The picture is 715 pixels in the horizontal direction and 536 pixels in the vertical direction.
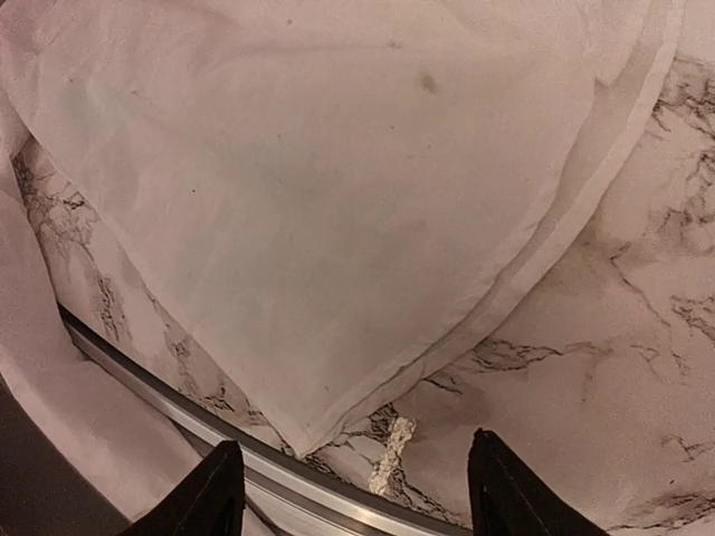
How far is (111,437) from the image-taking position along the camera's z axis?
0.164 m

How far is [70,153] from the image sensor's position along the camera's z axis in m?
0.199

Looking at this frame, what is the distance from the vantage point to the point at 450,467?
0.454 feet

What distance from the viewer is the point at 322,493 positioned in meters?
0.156

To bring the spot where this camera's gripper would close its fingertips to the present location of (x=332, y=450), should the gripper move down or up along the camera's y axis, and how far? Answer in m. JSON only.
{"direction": "down", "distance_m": 0.029}

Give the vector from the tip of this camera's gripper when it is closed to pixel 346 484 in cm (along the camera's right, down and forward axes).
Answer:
(-0.2, 4.5, 5.9)

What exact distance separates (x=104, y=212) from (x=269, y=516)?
0.197 meters

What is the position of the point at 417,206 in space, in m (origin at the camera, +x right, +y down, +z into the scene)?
(0.024, -0.021, 0.134)

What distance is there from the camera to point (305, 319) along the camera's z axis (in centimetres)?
15.5

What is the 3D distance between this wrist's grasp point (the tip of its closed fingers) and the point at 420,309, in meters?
0.061

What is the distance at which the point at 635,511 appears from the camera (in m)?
0.110

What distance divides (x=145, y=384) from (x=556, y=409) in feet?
0.679

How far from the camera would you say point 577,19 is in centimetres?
11.1

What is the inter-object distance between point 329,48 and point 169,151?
96 millimetres

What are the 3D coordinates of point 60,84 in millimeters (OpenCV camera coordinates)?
(-182, -115, 178)

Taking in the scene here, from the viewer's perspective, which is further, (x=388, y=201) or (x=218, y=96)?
(x=218, y=96)

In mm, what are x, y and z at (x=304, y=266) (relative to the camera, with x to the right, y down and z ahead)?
(-18, 0, 155)

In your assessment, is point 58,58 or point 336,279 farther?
point 58,58

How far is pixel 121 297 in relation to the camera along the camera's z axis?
0.197 metres

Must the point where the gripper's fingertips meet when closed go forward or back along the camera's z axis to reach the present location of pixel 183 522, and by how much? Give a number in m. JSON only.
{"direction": "back", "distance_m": 0.035}

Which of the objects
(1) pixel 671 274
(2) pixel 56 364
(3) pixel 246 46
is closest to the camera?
(1) pixel 671 274

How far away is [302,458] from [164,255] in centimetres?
12.0

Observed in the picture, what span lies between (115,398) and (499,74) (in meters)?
0.252

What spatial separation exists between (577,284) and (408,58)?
10.7 centimetres

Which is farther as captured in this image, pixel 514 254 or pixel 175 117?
pixel 175 117

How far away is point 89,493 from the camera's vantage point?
22.2cm

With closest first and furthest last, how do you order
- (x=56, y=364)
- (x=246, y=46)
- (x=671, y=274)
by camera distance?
(x=671, y=274) < (x=246, y=46) < (x=56, y=364)
